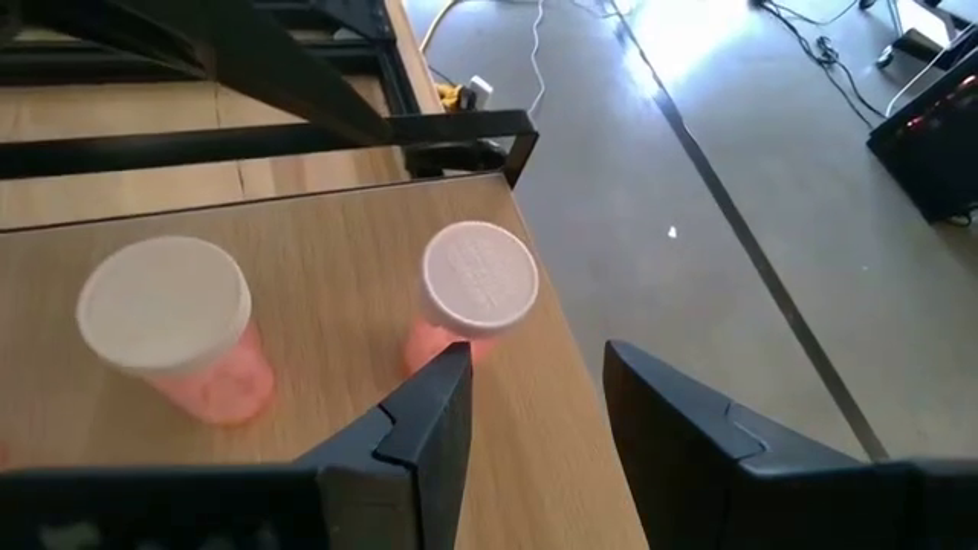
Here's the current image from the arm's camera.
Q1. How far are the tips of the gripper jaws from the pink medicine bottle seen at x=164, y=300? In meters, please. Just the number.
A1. 0.075

